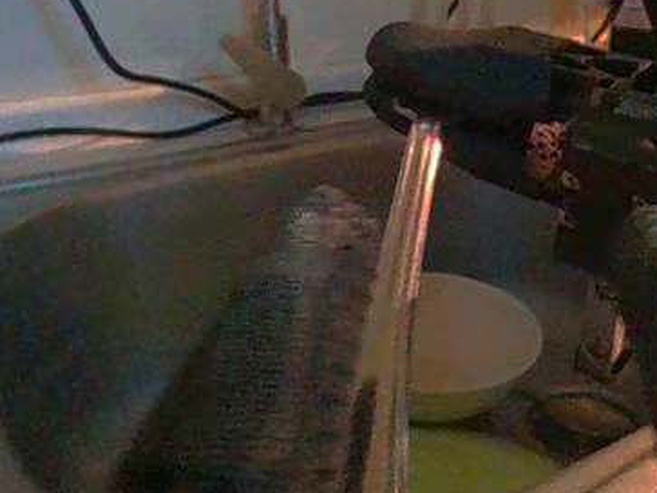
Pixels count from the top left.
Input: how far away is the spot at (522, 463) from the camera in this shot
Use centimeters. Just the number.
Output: 44.7
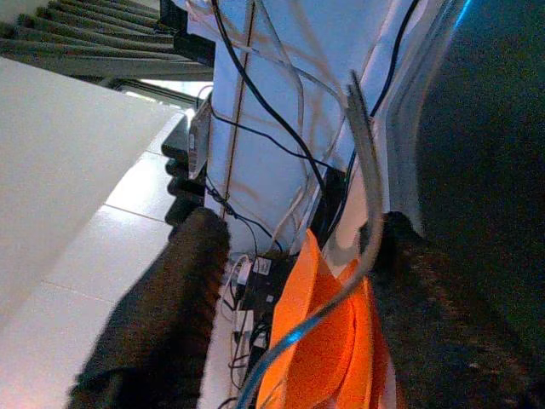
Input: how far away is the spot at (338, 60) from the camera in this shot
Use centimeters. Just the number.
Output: 43.6
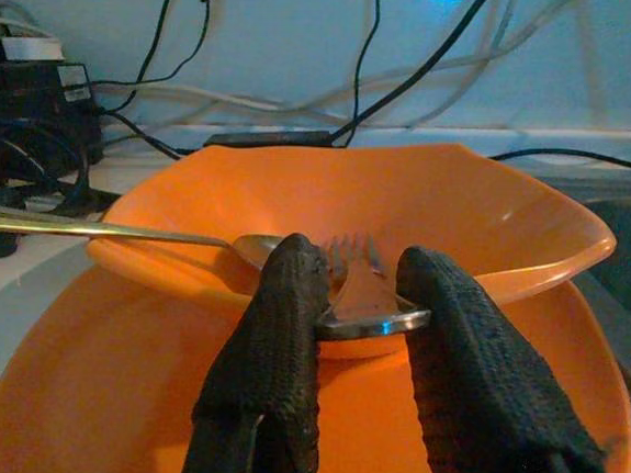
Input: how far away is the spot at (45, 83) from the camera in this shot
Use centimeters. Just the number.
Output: 42.7
